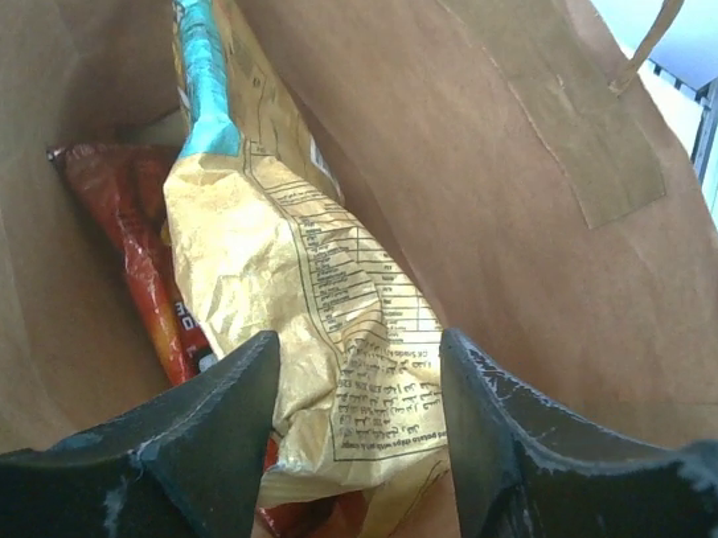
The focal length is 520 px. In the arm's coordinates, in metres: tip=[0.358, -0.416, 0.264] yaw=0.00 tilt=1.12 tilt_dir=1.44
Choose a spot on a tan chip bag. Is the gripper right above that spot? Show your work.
Tan chip bag: pixel (300, 315)
Where the gripper would land: (355, 341)
Offset right in the image ≈ -0.016 m
Offset up in the image ≈ 0.007 m
Image right, in the arm's axes = (cos(yaw), sin(yaw)) = (cos(0.00), sin(0.00)) = (1.000, 0.000)
Image up, in the arm's axes = (-sin(yaw), cos(yaw)) = (0.000, 1.000)
Move = offset right × image right + offset up × image up = -0.016 × (1.000, 0.000) + 0.007 × (0.000, 1.000) = (-0.016, 0.007) m
New position = tip + move = (0.358, -0.416) + (-0.016, 0.007) = (0.342, -0.409) m
Length of the move = √((-0.016)² + 0.007²) = 0.017 m
Lined up (within 0.02 m)? 0.017 < 0.02, so yes
